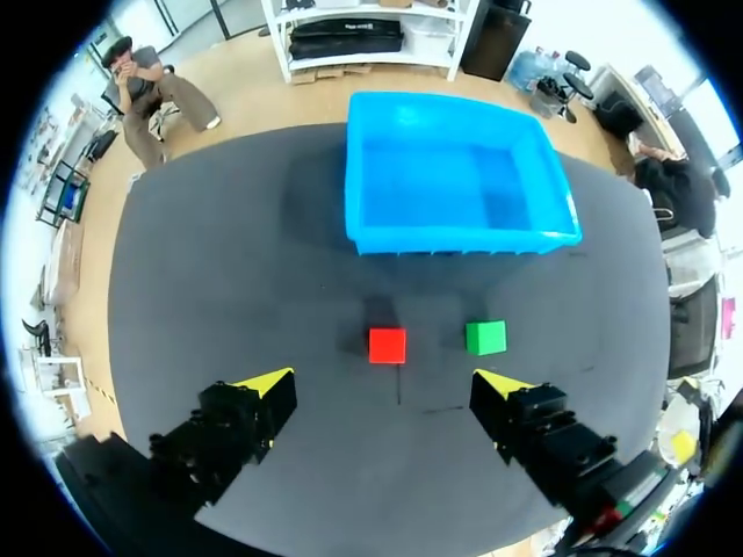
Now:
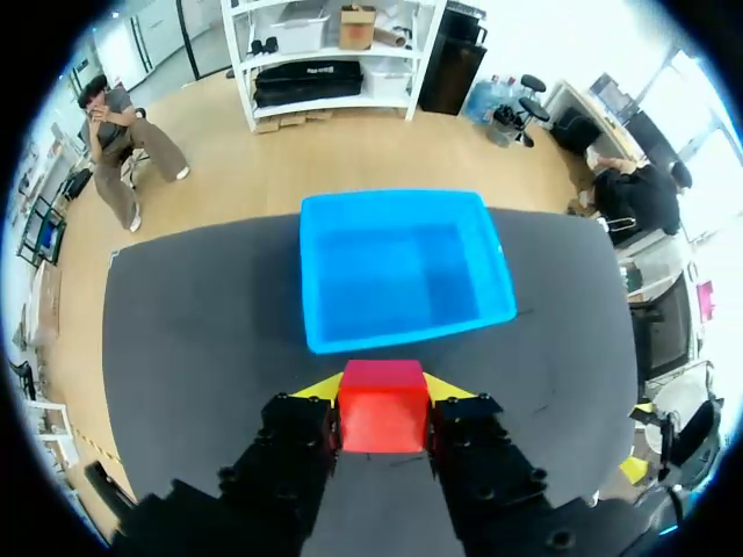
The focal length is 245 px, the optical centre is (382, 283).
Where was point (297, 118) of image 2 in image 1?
[335, 71]
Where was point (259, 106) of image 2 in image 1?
[295, 58]
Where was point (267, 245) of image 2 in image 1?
[306, 150]
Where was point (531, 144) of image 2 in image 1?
[573, 120]
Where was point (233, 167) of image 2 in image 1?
[267, 116]
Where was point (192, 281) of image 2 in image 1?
[216, 188]
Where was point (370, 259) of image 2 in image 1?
[421, 167]
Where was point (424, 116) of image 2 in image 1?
[466, 78]
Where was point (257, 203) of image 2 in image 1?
hidden
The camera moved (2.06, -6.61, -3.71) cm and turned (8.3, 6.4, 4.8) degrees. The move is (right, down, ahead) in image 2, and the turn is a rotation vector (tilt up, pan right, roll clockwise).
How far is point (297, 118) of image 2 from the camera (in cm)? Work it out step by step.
Match in image 1: (335, 71)
Lens distortion: too large to triangulate
Depth ≈ 128.5 cm
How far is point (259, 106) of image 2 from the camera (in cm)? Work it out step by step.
Match in image 1: (295, 58)
Lens distortion: too large to triangulate
Depth ≈ 113.3 cm
